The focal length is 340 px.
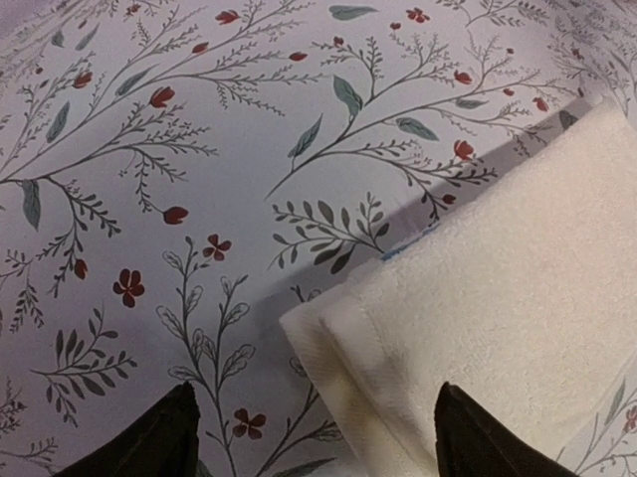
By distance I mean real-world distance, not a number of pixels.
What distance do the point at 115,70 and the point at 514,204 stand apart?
0.783ft

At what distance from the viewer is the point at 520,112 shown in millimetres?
167

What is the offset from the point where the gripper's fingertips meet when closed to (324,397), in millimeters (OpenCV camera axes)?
(3, 10, 24)

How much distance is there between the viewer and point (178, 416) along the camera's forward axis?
7.9 cm

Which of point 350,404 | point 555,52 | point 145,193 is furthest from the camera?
point 555,52

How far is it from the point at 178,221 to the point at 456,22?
217mm

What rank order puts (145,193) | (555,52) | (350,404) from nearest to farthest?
1. (350,404)
2. (145,193)
3. (555,52)

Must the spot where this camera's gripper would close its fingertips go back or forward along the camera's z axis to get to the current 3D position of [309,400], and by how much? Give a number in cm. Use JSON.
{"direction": "forward", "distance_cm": 3.1}

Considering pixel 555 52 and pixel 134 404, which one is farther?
pixel 555 52

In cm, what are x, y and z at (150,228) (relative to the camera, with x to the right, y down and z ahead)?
(-7.6, -0.3, 14.4)

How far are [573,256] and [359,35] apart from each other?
17.1 centimetres

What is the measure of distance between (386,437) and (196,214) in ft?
0.406

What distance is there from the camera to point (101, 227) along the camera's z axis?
5.68 inches

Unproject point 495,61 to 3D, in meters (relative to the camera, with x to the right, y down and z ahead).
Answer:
(0.116, -0.112, 0.179)

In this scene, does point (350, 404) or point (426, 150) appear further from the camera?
point (426, 150)

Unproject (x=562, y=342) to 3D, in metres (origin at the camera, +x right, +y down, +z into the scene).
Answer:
(0.112, 0.049, 0.121)

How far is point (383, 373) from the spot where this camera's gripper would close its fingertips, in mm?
33

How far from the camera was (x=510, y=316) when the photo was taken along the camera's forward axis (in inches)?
4.82

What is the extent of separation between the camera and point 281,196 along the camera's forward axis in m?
0.149

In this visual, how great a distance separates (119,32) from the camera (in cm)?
18.7

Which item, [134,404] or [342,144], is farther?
[342,144]

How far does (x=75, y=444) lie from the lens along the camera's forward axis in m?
0.112

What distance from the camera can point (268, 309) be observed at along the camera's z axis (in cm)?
13.5

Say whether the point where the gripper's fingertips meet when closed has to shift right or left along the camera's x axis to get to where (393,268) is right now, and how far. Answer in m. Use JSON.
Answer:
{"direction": "right", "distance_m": 0.029}

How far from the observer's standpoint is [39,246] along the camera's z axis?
5.54 inches

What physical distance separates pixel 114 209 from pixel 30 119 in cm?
11.8
